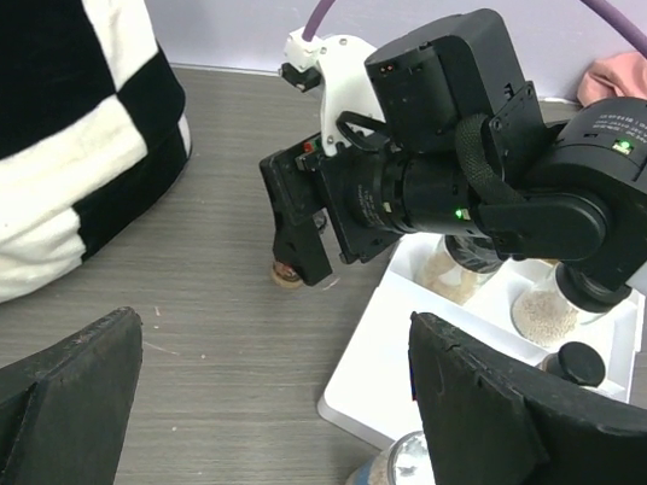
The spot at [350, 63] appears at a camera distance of 342mm.
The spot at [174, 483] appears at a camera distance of 431mm.
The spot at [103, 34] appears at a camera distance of 388mm.
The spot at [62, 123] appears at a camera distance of 376mm.
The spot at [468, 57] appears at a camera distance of 248mm.
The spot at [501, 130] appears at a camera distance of 264mm.
